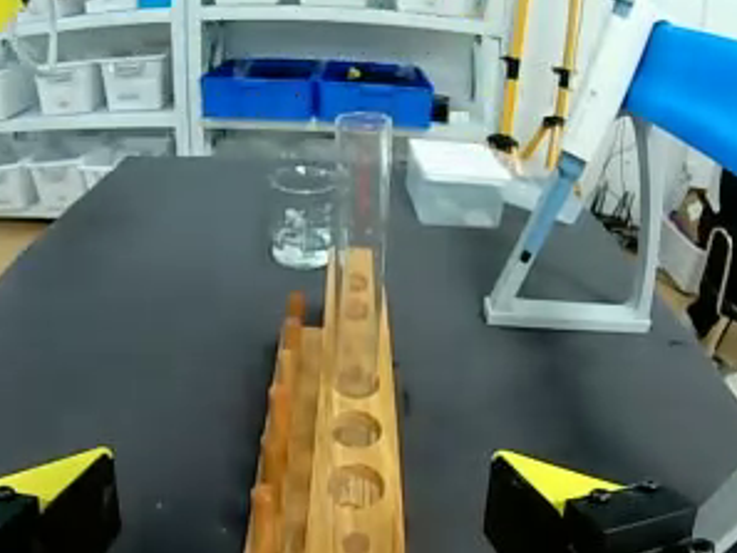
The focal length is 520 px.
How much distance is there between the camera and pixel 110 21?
165.1cm

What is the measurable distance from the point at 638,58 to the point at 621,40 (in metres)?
0.02

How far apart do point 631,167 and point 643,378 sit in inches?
96.58

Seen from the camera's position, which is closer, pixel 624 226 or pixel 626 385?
pixel 626 385

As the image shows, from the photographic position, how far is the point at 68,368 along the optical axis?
341 millimetres

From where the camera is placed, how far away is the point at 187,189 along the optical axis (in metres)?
0.65

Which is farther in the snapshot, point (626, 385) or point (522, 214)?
point (522, 214)

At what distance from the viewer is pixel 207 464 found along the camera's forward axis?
28.8cm

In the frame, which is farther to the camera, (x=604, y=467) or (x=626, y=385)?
(x=626, y=385)

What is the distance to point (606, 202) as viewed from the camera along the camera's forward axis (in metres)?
2.56

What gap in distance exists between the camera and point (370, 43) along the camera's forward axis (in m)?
2.22

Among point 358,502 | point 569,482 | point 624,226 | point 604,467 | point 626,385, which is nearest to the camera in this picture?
point 569,482

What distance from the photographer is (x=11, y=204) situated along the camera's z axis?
1.97m

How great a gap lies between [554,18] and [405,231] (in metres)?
2.09

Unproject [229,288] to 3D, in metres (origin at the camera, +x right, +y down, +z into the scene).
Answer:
(-0.124, 0.011, 0.458)

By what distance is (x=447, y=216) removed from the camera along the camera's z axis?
602 millimetres

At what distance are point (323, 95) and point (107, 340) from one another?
155.9 cm

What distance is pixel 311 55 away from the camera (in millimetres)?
2243

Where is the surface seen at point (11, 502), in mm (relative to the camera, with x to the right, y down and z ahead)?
(-54, 35, 61)

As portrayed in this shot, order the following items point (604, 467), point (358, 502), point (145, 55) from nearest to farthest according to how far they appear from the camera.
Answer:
point (358, 502) < point (604, 467) < point (145, 55)

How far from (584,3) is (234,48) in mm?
1670

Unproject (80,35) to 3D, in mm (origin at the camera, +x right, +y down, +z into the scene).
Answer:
(-1366, -1186, 2071)

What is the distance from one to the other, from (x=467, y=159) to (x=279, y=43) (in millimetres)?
1905
